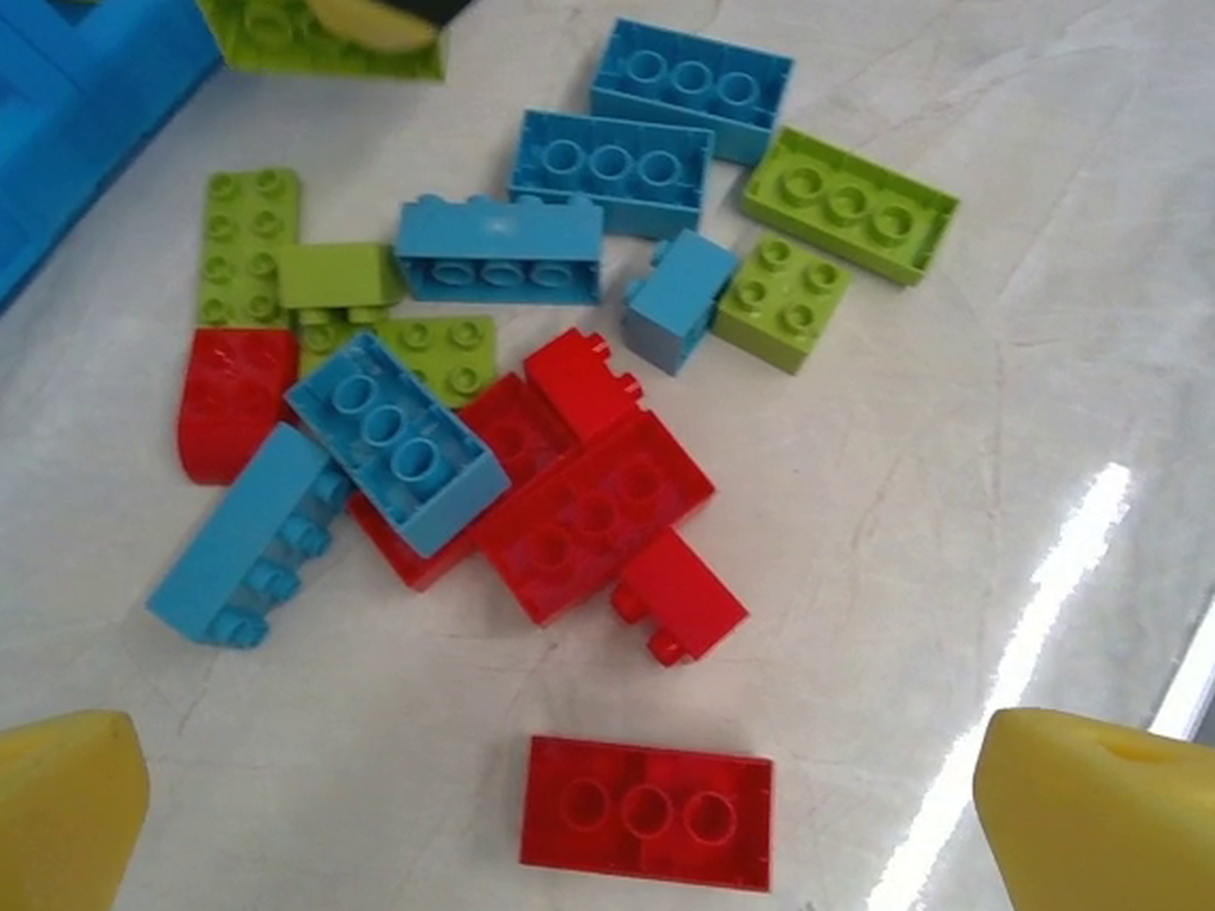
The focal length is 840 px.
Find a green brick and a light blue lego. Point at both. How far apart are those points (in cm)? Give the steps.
Green brick: at (812, 192), depth ≈ 28.1 cm
Light blue lego: at (638, 170), depth ≈ 26.9 cm
Difference across the image ≈ 6.0 cm
Depth difference = 28.1 - 26.9 = 1.2 cm
Distance = sqrt(difference across the image^2 + depth difference^2) = sqrt(6.0^2 + 1.2^2) = 6.1 cm
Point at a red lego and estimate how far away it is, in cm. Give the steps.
Location: (614, 810)
Opposite edges: (526, 801), (769, 825)
Apparent span = sqrt((769 - 526)^2 + (825 - 801)^2) = 244 px
Physical span ≈ 6.2 cm
Distance from the camera = focal length * physical span / apparent span = 840 * 6.2 / 244 = 21.3 cm
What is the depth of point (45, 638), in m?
0.258
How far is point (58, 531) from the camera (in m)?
0.268
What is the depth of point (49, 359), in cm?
28.7
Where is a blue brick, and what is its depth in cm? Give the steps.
Location: (406, 449)
Opposite edges: (353, 479), (441, 405)
Apparent span = sqrt((441 - 353)^2 + (479 - 405)^2) = 115 px
Physical span ≈ 3.1 cm
Distance from the camera = focal length * physical span / apparent span = 840 * 3.1 / 115 = 22.6 cm
